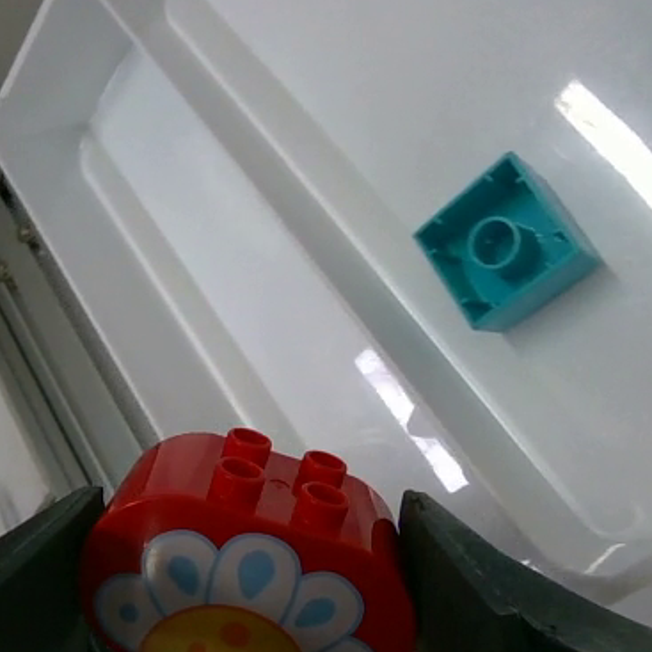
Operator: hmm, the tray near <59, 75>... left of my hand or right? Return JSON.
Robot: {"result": "left"}
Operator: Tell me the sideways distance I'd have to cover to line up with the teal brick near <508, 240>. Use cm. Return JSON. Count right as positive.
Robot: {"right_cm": 6.4}
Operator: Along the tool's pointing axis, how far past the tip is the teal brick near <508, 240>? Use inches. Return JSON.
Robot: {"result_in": 2.6}
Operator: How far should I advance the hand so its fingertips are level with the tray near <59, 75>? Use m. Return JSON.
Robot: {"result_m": 0.200}
